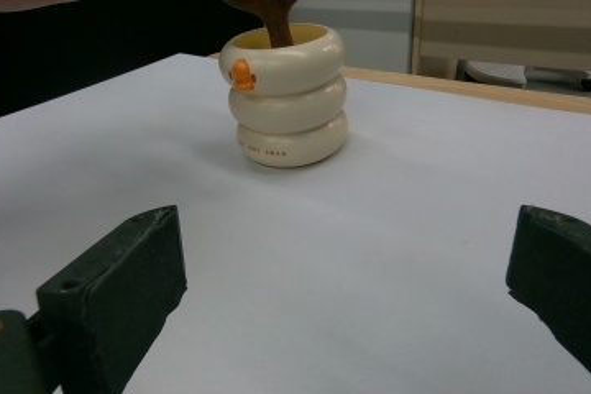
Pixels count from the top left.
Could you estimate how far the cream ringed ceramic holder is from the camera?
=> Maybe 26.9 cm.
How wide is the cream ringed ceramic holder, so I know how far to open the claw?
=> Just about 9.5 cm.
